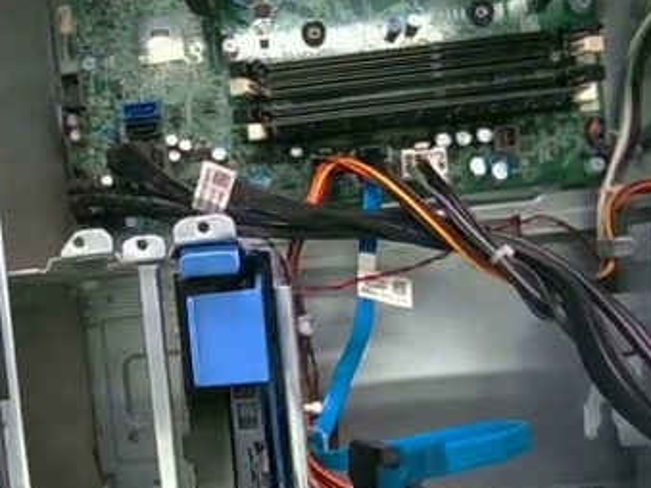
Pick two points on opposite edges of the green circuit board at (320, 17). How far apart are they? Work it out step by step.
True size ≈ 24.7 cm
Edge pixels: (56, 17), (596, 17)
Size in pixels = 596 - 56 = 540 px
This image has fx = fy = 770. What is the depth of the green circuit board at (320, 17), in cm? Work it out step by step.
Distance = focal length * true size / size in pixels = 770 * 24.7 / 540 = 35.2 cm
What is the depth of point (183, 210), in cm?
30.1
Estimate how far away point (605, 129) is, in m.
0.338
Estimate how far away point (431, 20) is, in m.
0.347
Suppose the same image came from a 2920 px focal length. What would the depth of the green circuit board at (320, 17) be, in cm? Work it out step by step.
Distance = focal length * true size / size in pixels = 2920 * 24.7 / 540 = 133.6 cm
